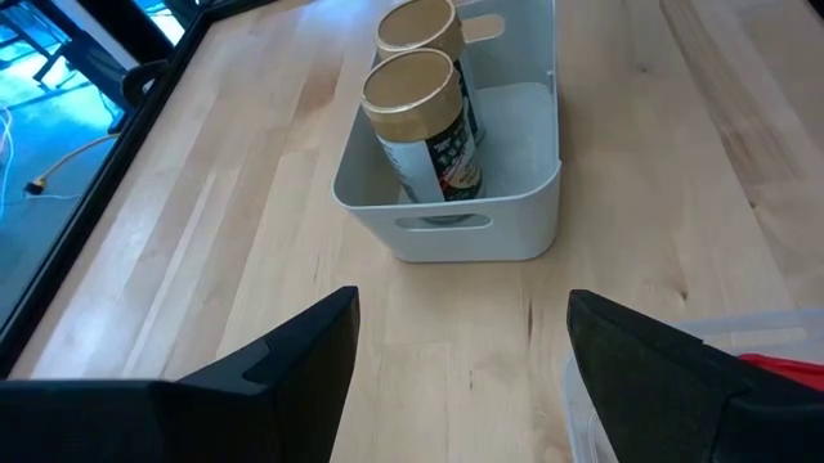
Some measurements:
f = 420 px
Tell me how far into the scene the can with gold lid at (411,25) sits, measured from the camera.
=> roughly 27.4 centimeters
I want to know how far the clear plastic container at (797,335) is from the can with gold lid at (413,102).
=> roughly 23.6 centimeters
